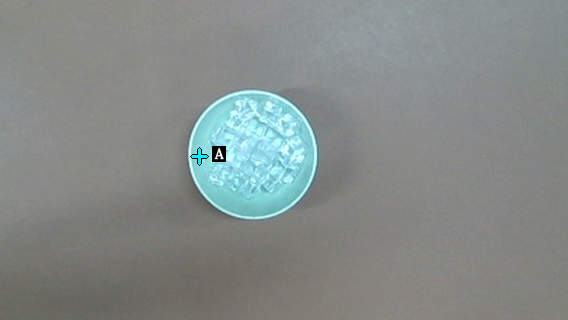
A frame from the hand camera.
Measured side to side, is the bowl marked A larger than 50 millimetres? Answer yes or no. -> Yes
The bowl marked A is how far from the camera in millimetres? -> 581 millimetres
